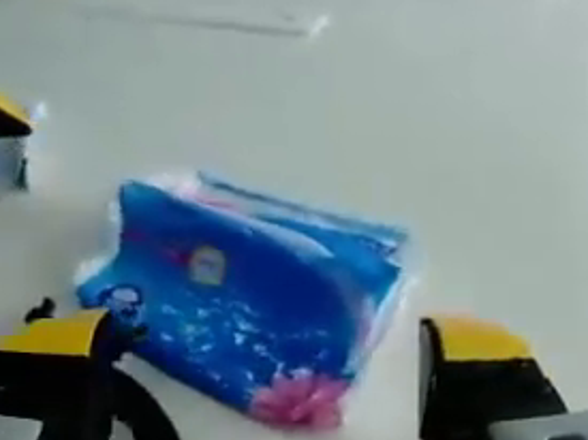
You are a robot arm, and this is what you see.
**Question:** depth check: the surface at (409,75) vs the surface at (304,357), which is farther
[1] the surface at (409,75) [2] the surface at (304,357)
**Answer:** 1

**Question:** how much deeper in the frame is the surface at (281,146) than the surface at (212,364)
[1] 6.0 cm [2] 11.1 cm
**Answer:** 2

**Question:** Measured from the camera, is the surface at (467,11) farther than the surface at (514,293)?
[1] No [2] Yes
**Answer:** 2

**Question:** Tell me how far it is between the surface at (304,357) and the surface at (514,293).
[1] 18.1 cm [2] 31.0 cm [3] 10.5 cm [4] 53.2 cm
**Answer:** 3

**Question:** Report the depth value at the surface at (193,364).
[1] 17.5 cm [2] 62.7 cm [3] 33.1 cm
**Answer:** 1

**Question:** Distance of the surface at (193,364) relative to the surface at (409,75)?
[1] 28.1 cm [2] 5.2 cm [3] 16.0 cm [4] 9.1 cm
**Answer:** 1

